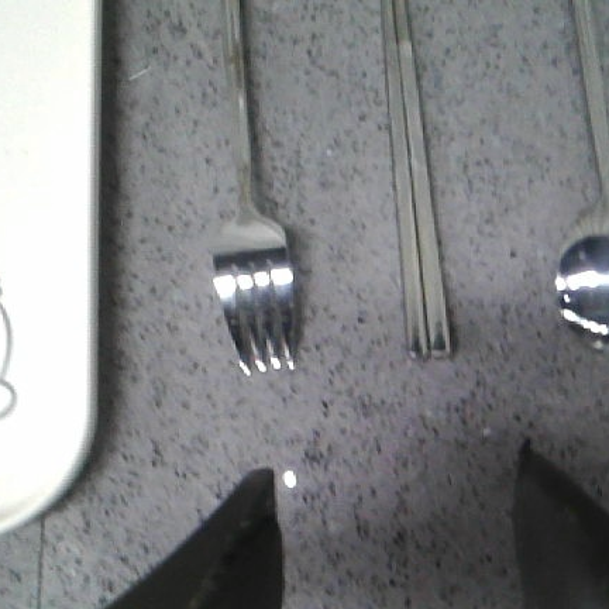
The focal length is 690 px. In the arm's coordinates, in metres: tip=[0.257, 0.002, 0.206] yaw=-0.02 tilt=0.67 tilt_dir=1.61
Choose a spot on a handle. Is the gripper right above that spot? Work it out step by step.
Handle: pixel (591, 66)
Going straight down, the gripper lands at: (416, 526)
Error right in the image: about 0.067 m
Error up in the image: about 0.156 m
Image right, in the arm's axes = (cos(yaw), sin(yaw)) = (cos(-0.02), sin(-0.02)) = (1.000, -0.020)
Image up, in the arm's axes = (-sin(yaw), cos(yaw)) = (0.020, 1.000)
Move = error right * image right + error up * image up = 0.067 * (1.000, -0.020) + 0.156 * (0.020, 1.000) = (0.070, 0.155) m
New position = tip + move = (0.257, 0.002) + (0.070, 0.155) = (0.327, 0.157) m
Distance to move = sqrt(0.070^2 + 0.155^2) = 0.170 m
Lined up (within 0.02 m)? 0.170 >= 0.02, so no
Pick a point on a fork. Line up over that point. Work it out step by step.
Fork: pixel (253, 267)
Going straight down, the gripper lands at: (416, 526)
Error right in the image: about -0.049 m
Error up in the image: about 0.078 m
Image right, in the arm's axes = (cos(yaw), sin(yaw)) = (cos(-0.02), sin(-0.02)) = (1.000, -0.020)
Image up, in the arm's axes = (-sin(yaw), cos(yaw)) = (0.020, 1.000)
Move = error right * image right + error up * image up = -0.049 * (1.000, -0.020) + 0.078 * (0.020, 1.000) = (-0.047, 0.079) m
New position = tip + move = (0.257, 0.002) + (-0.047, 0.079) = (0.210, 0.081) m
Distance to move = sqrt((-0.047)^2 + 0.079^2) = 0.092 m
Lined up before moving (within 0.02 m)? 0.092 >= 0.02, so no
